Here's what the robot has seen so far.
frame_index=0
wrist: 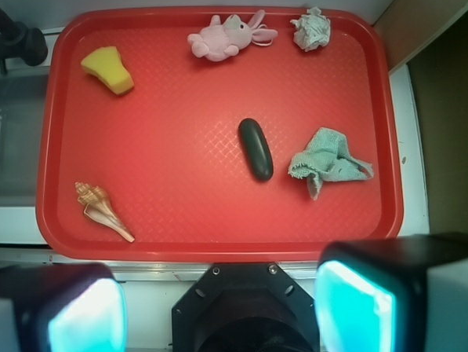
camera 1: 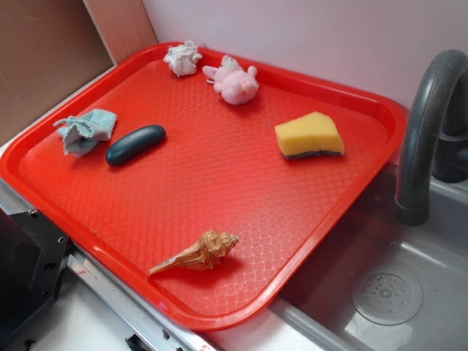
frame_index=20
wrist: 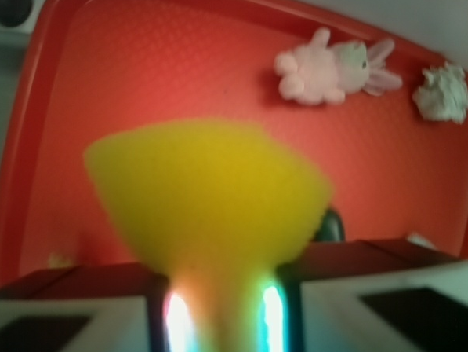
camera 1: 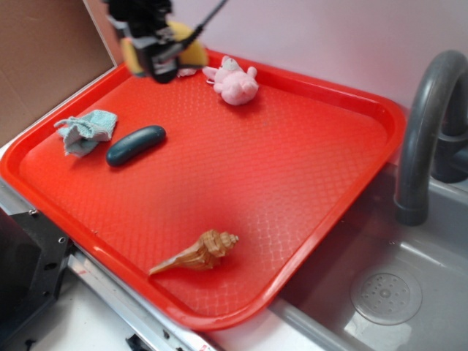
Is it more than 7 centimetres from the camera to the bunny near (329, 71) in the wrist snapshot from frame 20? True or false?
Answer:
true
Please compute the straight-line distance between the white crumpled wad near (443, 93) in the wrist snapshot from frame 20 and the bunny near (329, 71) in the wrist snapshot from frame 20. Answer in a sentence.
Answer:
The Euclidean distance from the white crumpled wad near (443, 93) in the wrist snapshot from frame 20 to the bunny near (329, 71) in the wrist snapshot from frame 20 measures 9.3 centimetres.
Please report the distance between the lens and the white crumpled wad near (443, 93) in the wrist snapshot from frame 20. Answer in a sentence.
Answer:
The range from the camera to the white crumpled wad near (443, 93) in the wrist snapshot from frame 20 is 17.9 centimetres.
